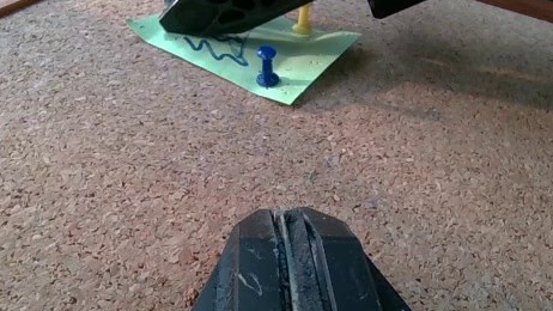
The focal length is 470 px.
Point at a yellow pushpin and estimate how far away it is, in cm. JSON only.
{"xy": [303, 28], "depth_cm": 18.6}
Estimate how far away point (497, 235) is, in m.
0.120
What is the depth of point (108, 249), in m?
0.110
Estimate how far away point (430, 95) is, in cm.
16.3
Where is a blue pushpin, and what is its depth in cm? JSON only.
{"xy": [268, 79], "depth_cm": 16.0}
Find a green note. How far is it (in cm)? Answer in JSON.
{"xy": [229, 55], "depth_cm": 17.1}
